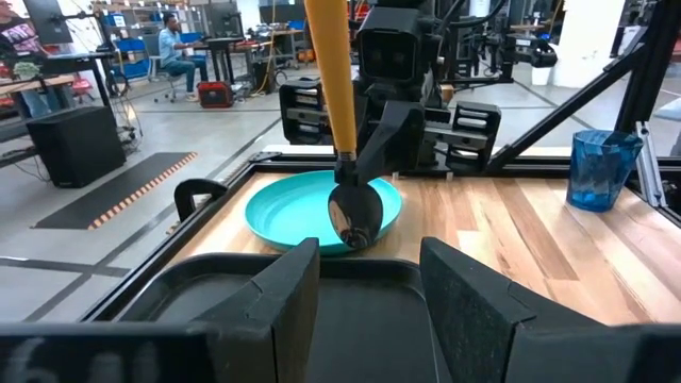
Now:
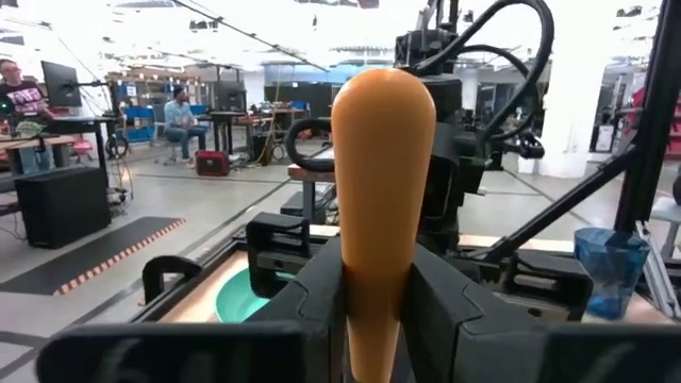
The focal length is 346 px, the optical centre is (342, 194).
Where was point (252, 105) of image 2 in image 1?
[249, 29]
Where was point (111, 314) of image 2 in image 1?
[142, 244]
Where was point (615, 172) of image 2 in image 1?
[621, 73]
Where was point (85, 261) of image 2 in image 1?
[110, 197]
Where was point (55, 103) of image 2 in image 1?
[45, 40]
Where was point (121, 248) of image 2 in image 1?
[141, 184]
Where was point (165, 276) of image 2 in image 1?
[194, 197]
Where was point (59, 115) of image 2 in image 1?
[51, 53]
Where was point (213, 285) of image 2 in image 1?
[239, 202]
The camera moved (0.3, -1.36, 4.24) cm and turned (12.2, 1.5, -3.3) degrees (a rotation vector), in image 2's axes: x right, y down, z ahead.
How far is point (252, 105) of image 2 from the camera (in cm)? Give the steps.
Same point in image 1: (249, 29)
Lens distortion: small
Corrected for the turn = (249, 29) rotated by (-12.2, -1.5, 3.3) degrees = (253, 107)
Shift in y = 107 − 105 = 2 px, too small to triangulate
Depth by eye ≈ 568.1 cm
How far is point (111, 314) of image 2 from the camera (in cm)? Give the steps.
Same point in image 1: (142, 244)
Lens distortion: small
Corrected for the turn = (142, 244) rotated by (-12.2, -1.5, 3.3) degrees = (114, 311)
Shift in x = 114 − 111 = 3 px, too small to triangulate
Depth by eye ≈ 194.2 cm
